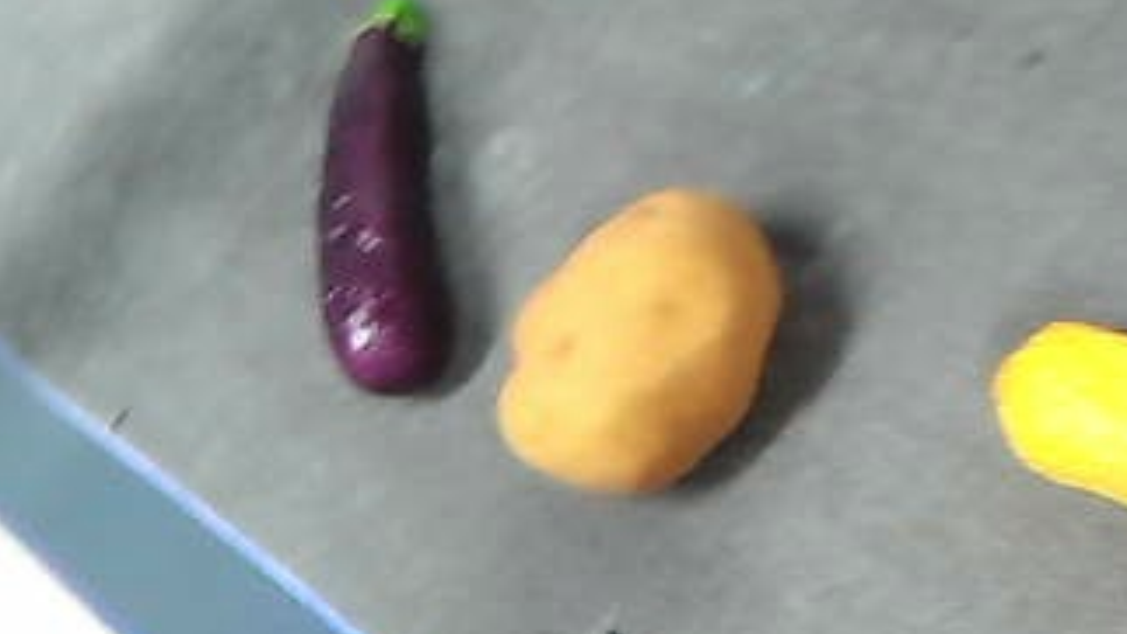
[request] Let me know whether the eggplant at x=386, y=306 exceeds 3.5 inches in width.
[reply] No
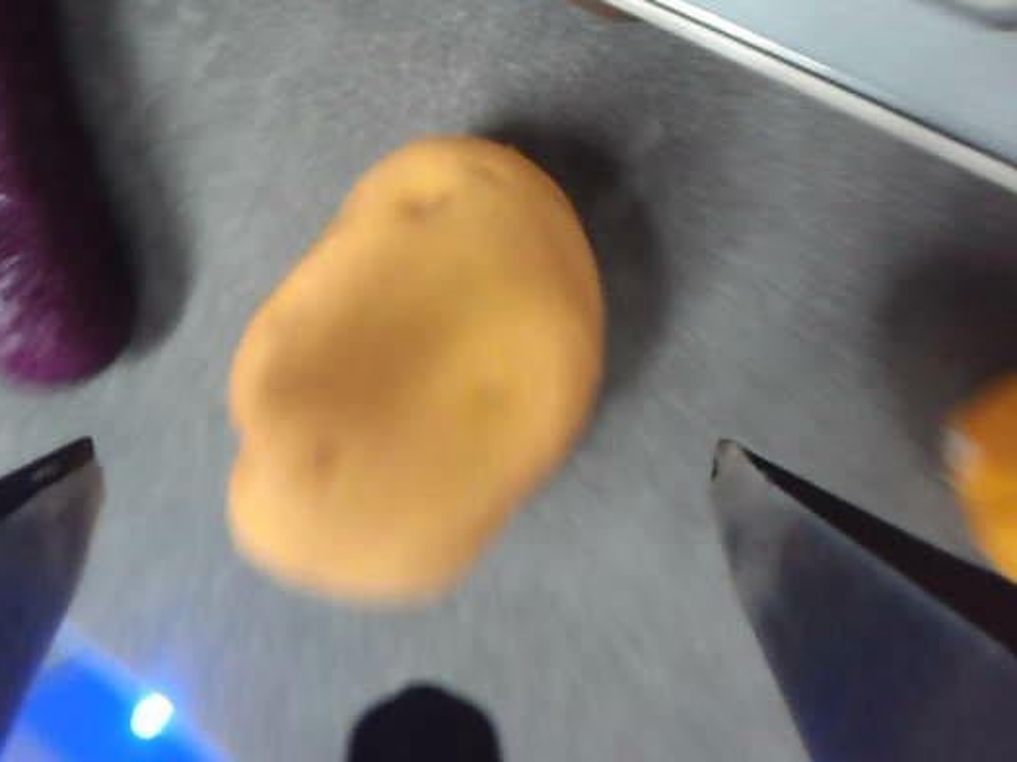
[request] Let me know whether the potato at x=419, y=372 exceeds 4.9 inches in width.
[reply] No
